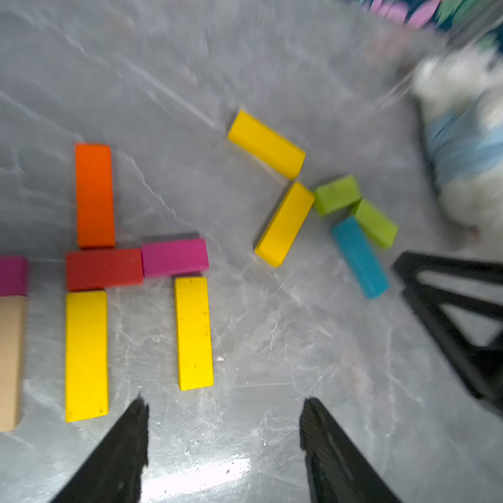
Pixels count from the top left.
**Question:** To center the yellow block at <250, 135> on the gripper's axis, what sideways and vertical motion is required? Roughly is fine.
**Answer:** 0.02 m right, 0.06 m up

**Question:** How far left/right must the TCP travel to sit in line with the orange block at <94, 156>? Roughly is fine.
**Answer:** 0.12 m left

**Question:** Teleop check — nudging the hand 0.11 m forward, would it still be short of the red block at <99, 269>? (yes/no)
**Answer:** yes

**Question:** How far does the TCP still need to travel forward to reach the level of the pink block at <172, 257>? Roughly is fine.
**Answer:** about 0.17 m

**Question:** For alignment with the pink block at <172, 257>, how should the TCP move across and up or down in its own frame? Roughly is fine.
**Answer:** 0.05 m left, 0.03 m down

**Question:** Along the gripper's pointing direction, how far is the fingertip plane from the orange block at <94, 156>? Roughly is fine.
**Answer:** about 0.20 m

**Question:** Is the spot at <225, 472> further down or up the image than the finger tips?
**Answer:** down

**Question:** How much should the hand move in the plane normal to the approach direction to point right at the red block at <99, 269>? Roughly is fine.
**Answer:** 0.11 m left, 0.03 m down

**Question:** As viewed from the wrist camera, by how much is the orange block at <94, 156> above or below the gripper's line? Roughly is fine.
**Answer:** 0.05 m up

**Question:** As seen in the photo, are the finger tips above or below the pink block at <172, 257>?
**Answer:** below

